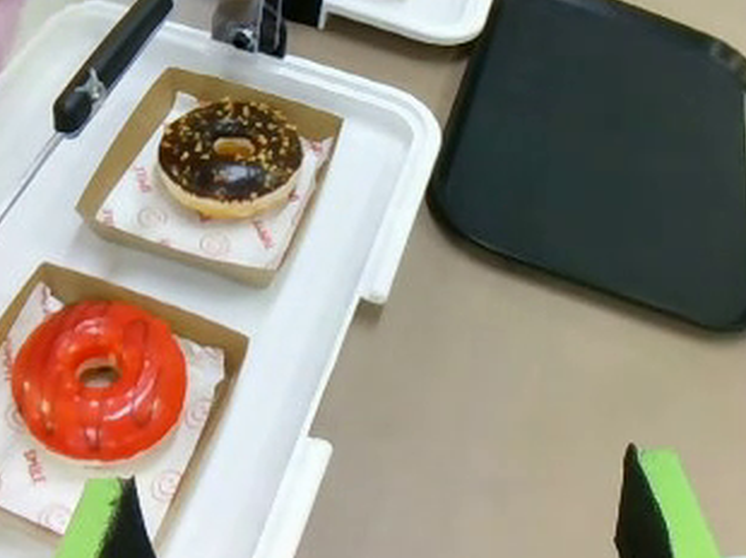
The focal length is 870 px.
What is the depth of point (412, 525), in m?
0.45
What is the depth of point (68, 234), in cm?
53.3
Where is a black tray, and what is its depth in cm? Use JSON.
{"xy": [607, 147], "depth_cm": 65.3}
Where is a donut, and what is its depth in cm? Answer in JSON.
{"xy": [99, 376], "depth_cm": 45.8}
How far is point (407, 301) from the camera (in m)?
0.54
